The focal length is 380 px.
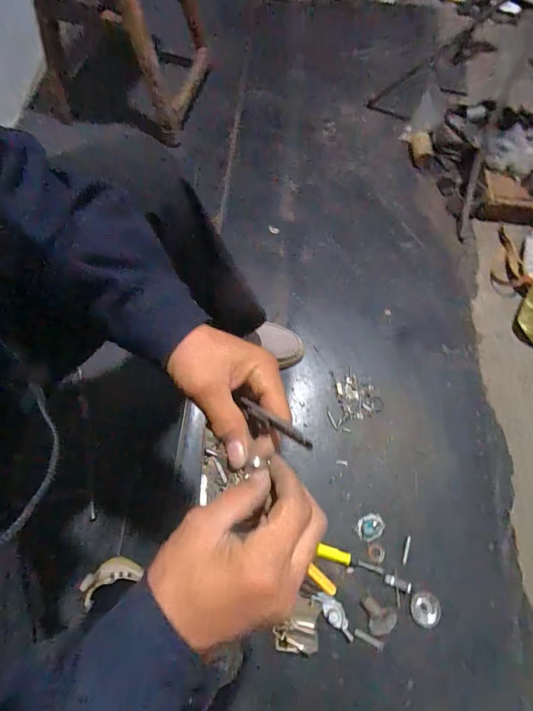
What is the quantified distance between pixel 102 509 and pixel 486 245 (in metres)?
0.960

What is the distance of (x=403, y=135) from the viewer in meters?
0.926

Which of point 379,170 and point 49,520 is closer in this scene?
point 49,520

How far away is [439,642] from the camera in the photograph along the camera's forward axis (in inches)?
25.31

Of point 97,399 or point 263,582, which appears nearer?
point 263,582

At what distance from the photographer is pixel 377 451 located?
70.9 centimetres

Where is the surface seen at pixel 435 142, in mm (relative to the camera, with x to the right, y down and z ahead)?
(405, -514, 889)

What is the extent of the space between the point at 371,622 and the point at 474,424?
1.249 feet

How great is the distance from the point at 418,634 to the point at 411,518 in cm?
17.7

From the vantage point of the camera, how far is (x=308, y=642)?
600 millimetres

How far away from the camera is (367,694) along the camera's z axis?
2.121 ft

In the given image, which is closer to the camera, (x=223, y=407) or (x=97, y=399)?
(x=223, y=407)

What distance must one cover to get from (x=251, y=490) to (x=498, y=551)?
0.620 metres

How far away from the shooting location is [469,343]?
774mm

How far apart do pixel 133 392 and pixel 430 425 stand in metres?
0.555

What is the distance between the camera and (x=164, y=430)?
0.683 m

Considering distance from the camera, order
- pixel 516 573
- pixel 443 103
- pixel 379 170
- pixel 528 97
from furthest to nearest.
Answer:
pixel 443 103
pixel 528 97
pixel 379 170
pixel 516 573

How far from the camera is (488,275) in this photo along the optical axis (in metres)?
0.846

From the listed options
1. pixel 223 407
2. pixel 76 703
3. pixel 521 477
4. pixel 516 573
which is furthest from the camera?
pixel 521 477

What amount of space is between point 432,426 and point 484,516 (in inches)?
6.60

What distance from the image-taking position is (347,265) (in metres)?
0.838

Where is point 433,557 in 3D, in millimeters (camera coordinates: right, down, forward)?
(283, 341, 666)

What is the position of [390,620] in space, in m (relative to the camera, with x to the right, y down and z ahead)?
(0.194, 0.415, 0.620)
